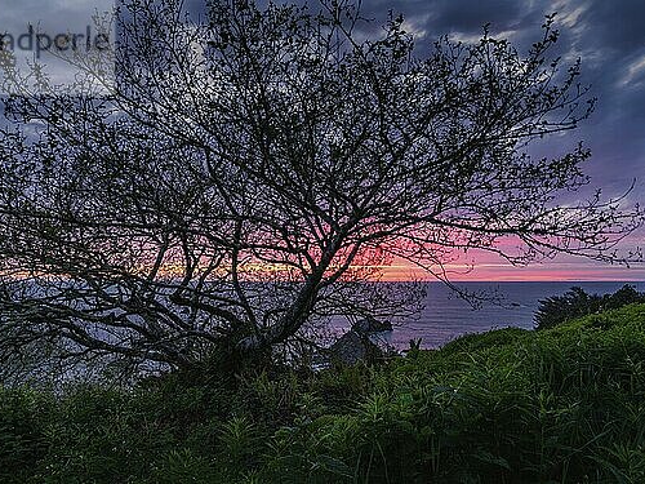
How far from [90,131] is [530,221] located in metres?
4.12

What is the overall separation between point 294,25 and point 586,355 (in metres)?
3.25

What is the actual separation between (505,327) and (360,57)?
3273 millimetres

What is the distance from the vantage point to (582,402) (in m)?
2.46

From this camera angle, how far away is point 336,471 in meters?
1.90

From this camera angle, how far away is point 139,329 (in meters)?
5.76

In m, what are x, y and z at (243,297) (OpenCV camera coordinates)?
(-0.85, 0.59, 5.49)

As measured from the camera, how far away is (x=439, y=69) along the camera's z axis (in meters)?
4.29

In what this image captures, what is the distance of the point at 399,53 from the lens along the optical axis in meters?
4.11

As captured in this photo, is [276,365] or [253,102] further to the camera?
[276,365]

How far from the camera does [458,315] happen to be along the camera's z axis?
5798 mm

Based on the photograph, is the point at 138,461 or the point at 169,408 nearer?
the point at 138,461

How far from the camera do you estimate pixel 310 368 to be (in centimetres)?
562

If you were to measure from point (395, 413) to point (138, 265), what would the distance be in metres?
3.75

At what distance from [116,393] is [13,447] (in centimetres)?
122

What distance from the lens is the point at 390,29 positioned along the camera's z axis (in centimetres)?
403

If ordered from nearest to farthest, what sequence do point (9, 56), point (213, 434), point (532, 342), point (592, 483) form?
point (592, 483), point (532, 342), point (213, 434), point (9, 56)

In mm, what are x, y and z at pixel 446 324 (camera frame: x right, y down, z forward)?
(1457, 968, 6101)

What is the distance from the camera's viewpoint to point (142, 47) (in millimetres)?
4686

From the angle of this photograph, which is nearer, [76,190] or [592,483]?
[592,483]

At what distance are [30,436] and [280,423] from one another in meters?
2.82

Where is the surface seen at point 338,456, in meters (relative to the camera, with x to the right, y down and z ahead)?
(0.07, 0.88, 2.13)

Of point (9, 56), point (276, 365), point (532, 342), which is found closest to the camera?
point (532, 342)
